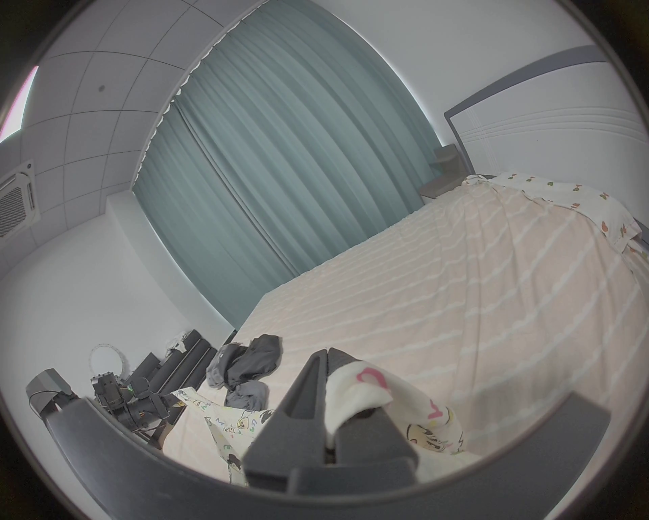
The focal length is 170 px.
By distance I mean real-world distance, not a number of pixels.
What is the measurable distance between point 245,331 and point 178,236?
1799 millimetres

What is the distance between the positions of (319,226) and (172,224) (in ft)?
6.561

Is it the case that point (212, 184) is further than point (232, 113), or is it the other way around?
point (212, 184)

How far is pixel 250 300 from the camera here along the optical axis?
2150mm

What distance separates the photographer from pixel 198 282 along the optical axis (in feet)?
7.189

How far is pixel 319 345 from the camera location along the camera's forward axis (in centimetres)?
57.9

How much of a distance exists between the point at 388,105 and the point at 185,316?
3204 mm

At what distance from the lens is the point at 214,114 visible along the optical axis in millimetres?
1194

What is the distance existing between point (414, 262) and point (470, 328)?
14.54 inches

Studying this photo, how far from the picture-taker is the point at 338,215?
4.846 ft

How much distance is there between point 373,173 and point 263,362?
1418 millimetres

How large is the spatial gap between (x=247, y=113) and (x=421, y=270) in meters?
1.765

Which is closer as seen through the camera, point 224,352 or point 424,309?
point 424,309

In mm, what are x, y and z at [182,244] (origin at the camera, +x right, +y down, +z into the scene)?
(-1918, -209, 1944)

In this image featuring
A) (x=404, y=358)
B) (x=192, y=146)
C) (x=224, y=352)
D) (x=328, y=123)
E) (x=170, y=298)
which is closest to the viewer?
(x=404, y=358)

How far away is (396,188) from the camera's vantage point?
4.292ft

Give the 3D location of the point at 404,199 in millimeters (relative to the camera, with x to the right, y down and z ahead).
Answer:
(667, -501, 1341)

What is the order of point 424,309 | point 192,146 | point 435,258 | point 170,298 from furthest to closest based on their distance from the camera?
point 170,298
point 192,146
point 435,258
point 424,309

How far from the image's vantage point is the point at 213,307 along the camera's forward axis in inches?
92.38

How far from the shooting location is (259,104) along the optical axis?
1.128m

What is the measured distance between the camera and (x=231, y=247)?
5.991 ft

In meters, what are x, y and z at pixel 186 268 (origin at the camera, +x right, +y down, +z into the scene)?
(-2.000, 0.127, 2.123)
